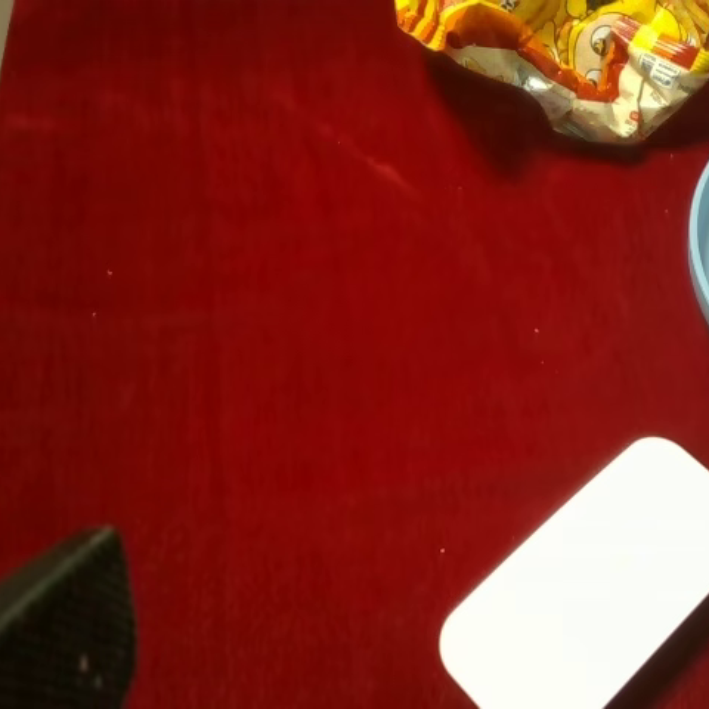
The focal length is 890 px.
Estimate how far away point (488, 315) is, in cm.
42.8
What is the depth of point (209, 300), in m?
0.430
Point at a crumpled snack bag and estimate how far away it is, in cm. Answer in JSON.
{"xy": [572, 50], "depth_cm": 47.5}
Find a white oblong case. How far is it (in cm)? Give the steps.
Pixel: (601, 596)
Endpoints: (537, 527), (657, 652)
Size in pixels = √((657 − 537)² + (652 − 527)²) = 173 px
Actual size ≈ 6.2 cm
Depth = focal length × actual size / size in pixels = 890 × 6.2 / 173 = 31.9 cm
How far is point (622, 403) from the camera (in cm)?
40.0
